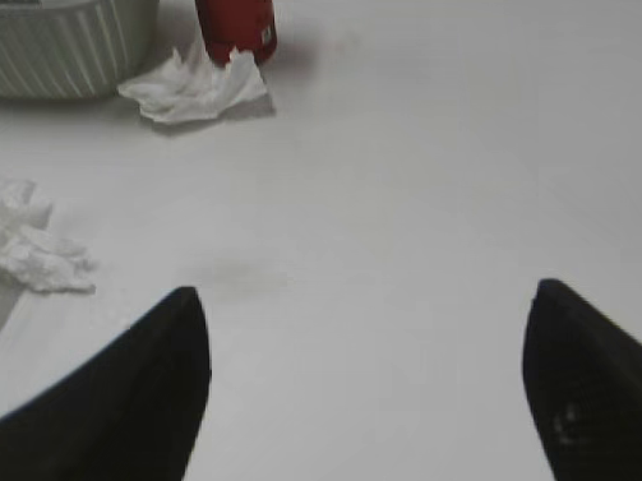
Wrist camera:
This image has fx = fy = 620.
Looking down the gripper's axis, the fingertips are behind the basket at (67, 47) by thirty-two centimetres.
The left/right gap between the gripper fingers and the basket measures nineteen centimetres to the left.
